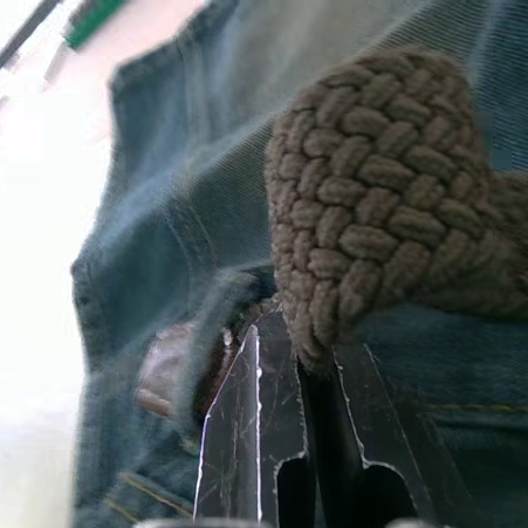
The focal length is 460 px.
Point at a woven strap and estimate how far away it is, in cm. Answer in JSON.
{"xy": [391, 213], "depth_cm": 6.2}
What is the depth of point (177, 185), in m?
0.190
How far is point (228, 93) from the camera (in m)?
0.227
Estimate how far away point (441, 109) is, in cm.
6.7
